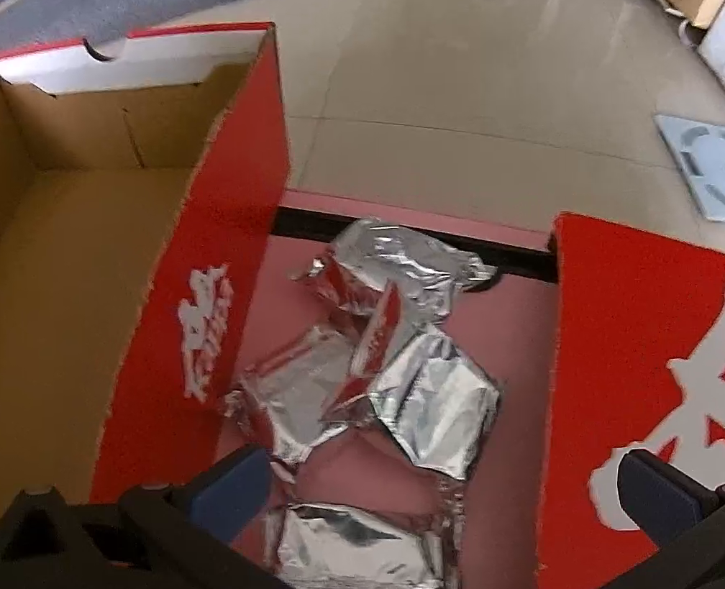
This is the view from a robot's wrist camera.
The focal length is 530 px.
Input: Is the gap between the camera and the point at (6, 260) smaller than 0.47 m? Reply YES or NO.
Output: YES.
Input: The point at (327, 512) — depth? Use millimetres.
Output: Around 216 mm.
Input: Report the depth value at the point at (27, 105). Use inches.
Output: Around 12.8 in.
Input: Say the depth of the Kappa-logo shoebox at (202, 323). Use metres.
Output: Around 0.230 m.
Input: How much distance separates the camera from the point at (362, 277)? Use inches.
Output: Around 10.9 in.
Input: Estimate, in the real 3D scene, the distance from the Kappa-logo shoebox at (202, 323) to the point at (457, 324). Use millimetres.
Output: Around 144 mm.
